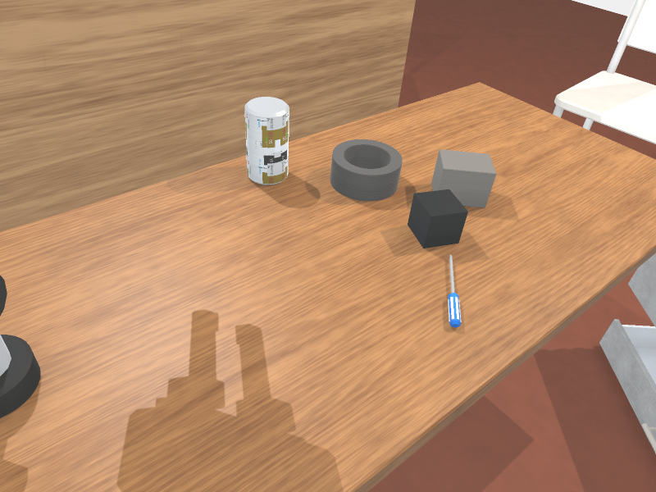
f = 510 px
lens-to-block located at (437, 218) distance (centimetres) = 68.3
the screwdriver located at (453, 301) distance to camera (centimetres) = 61.9
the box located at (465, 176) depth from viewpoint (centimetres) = 76.7
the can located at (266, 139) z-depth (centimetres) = 75.3
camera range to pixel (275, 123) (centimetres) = 74.0
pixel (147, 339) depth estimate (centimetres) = 56.0
